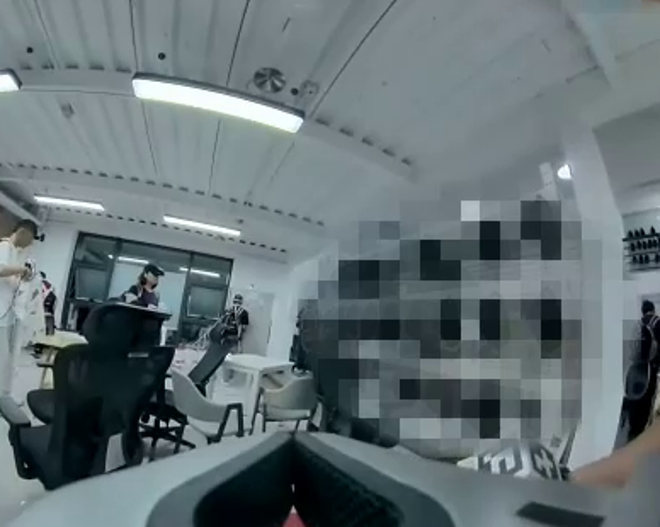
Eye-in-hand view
(1) What depth would a depth sensor at the camera report for pixel column 364, row 99 (m)? Leave out the unit.
Solution: 1.92
(2) Could you work out the distance between pixel column 179, row 130 and pixel column 364, row 99 (m)? Leave out the unit.
Solution: 1.74
(3) Quick one: depth of pixel column 286, row 317 (m)? Leave out the unit.
Solution: 4.73
